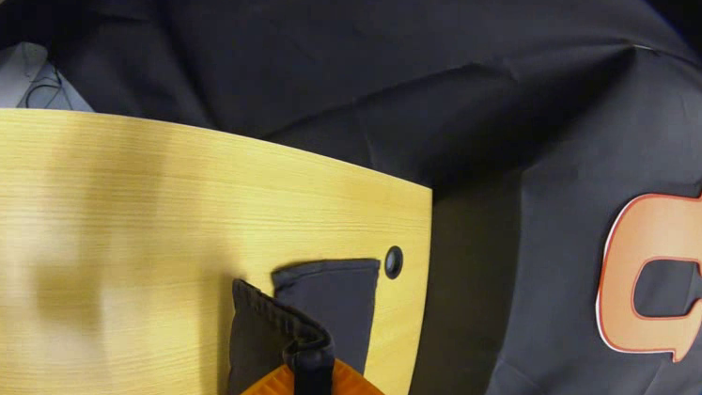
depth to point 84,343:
13.1 cm.
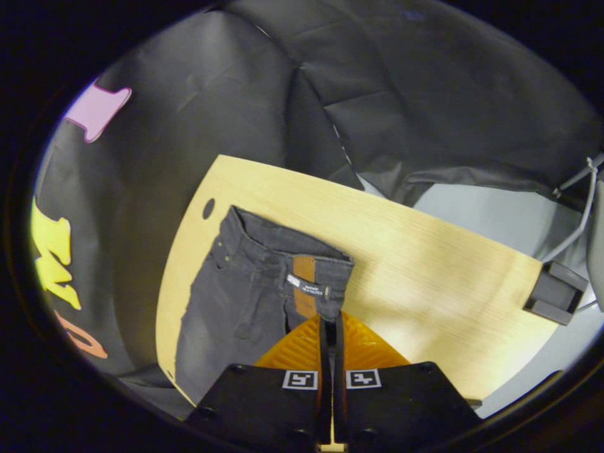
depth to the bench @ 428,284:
15.6 cm.
